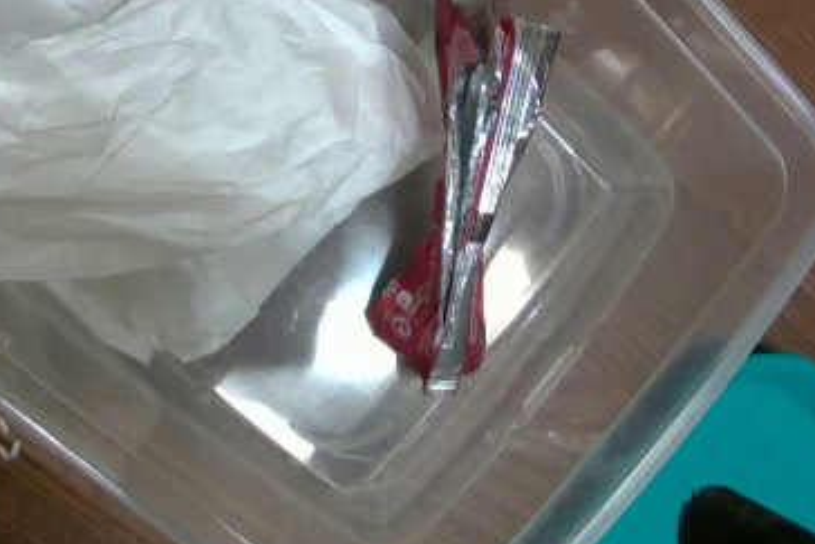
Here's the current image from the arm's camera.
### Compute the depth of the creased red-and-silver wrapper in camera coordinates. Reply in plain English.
It's about 19.8 centimetres away.

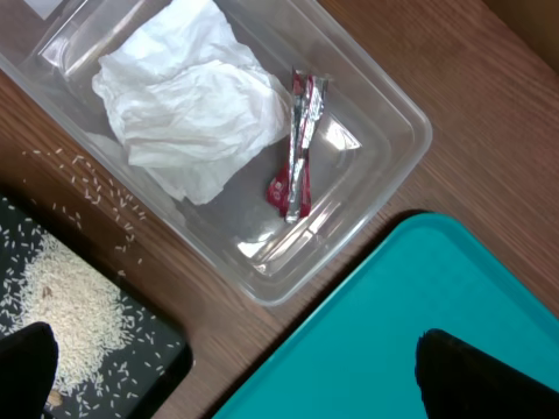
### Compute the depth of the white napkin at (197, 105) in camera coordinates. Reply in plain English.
It's about 32.8 centimetres away.

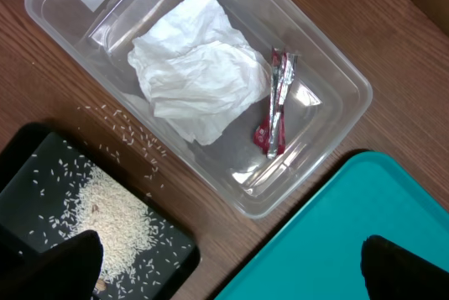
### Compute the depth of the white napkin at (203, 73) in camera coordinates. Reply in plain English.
It's about 32.8 centimetres away.

